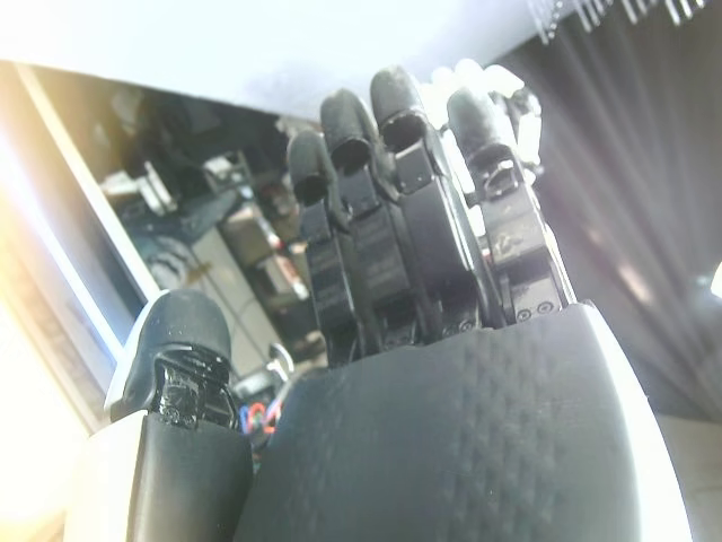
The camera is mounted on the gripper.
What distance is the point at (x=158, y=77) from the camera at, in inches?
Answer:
12.7
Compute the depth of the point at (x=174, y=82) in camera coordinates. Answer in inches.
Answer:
13.4
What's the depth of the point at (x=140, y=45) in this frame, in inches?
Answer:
11.0
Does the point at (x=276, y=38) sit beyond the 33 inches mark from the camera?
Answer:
No
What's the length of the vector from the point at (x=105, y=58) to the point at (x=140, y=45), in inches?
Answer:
1.1
